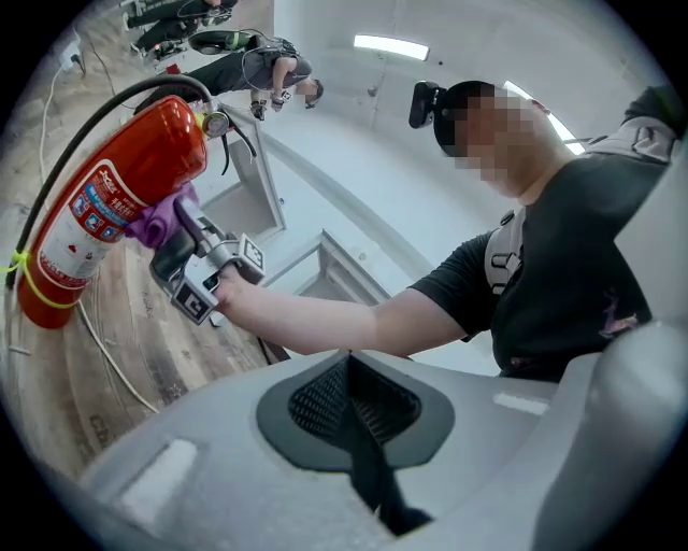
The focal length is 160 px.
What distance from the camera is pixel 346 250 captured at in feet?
2.662

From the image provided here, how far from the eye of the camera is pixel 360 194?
165.2cm

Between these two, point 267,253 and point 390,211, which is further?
point 390,211

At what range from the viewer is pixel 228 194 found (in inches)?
63.71

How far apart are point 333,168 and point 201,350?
207.3 cm

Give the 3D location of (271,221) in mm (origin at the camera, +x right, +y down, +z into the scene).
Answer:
(-746, -506, 1504)

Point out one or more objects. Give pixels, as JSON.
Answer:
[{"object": "cloth", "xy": [158, 220]}, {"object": "extinguisher", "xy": [101, 205]}]

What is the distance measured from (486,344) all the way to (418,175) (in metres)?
2.242

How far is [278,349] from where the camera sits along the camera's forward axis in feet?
3.527

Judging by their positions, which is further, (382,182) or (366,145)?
(366,145)

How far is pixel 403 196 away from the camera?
68.66 inches

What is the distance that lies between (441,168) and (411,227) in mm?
1499

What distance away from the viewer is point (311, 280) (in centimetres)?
131.0

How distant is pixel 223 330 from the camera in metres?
0.670

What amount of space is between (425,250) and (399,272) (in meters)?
0.355

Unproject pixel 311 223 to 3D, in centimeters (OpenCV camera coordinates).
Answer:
(-35.1, -48.6, 157.1)

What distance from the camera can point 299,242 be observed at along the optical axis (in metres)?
1.470

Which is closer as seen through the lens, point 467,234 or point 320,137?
point 467,234
